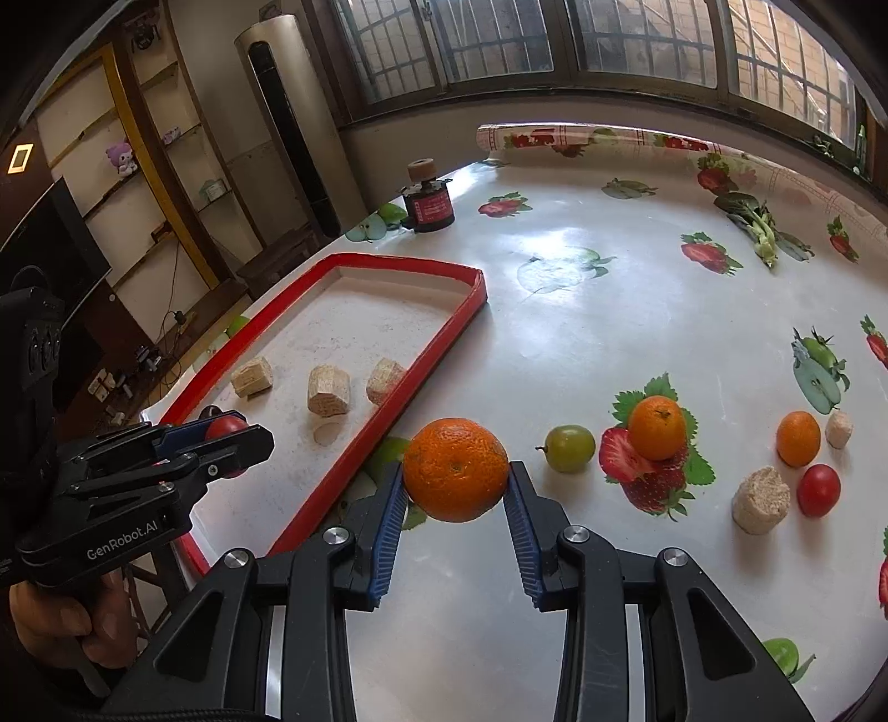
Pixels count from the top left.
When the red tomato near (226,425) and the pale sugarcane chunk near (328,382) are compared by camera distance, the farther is the pale sugarcane chunk.
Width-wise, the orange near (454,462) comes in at 0.034 m.
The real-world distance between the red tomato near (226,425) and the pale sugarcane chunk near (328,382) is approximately 0.087 m.
